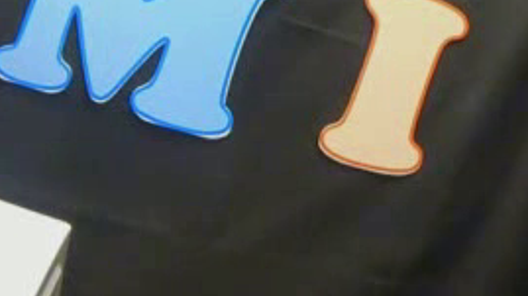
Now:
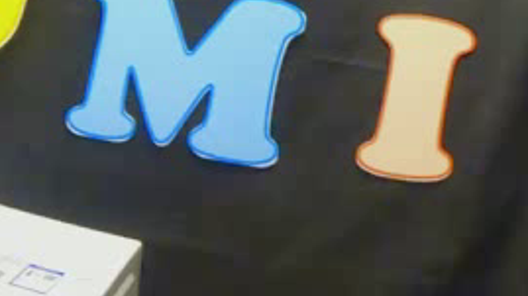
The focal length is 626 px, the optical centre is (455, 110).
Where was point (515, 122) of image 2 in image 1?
[495, 121]
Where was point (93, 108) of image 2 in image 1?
[25, 50]
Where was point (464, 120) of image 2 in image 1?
[442, 113]
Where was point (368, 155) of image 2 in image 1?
[332, 139]
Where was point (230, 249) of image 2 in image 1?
[162, 228]
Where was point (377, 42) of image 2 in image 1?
[361, 13]
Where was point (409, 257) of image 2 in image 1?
[360, 254]
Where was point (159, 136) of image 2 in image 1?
[98, 91]
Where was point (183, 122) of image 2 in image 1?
[128, 78]
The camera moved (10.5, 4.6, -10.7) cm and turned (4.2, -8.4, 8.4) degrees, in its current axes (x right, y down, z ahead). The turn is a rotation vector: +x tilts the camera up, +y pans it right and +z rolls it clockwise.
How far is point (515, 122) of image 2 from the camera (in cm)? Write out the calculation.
Match in image 1: (495, 121)
Lens distortion: small
Without the rotation = (495, 121) rotated by (-4.2, 8.4, -8.4) degrees = (593, 155)
Disparity in x = 593 - 515 = 78 px
Pixels from centre = 593 - 455 = 138 px
Depth = (focal length * move right - pixels from centre * move ahead) / disparity = (626 * 10.5 - 138 * (-10.7)) / 78 = (6573 - (-1476.6)) / 78 = 8049.6 / 78 = 103.2 cm
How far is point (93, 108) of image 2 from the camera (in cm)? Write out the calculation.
Match in image 1: (25, 50)
Lens distortion: too large to triangulate
Depth by eye ≈ 83.4 cm
